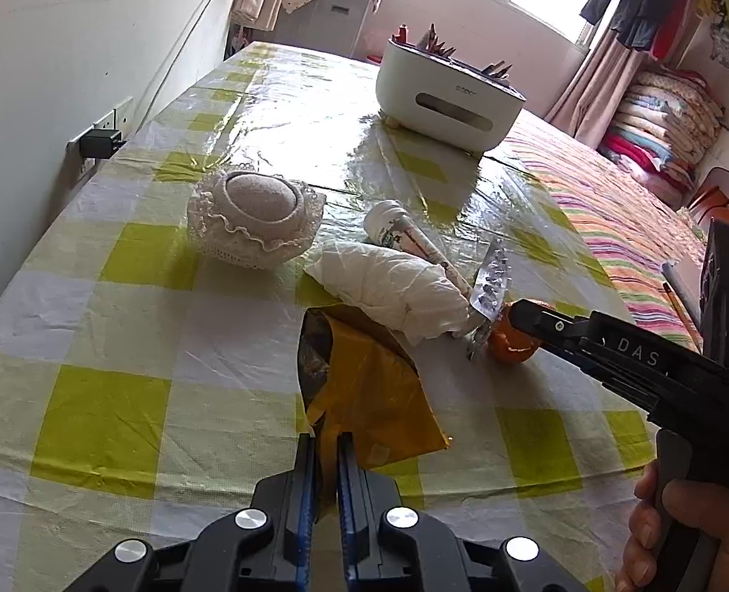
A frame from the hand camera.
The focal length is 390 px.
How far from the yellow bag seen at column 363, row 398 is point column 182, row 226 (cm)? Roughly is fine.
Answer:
18 cm
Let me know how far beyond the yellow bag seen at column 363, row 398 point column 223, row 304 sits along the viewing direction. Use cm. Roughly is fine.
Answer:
9 cm
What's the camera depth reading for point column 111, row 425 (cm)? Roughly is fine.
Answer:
13 cm
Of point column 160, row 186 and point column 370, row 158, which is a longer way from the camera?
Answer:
point column 370, row 158
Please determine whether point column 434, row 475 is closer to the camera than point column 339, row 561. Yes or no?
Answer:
no
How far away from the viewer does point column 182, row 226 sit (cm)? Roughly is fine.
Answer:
23 cm
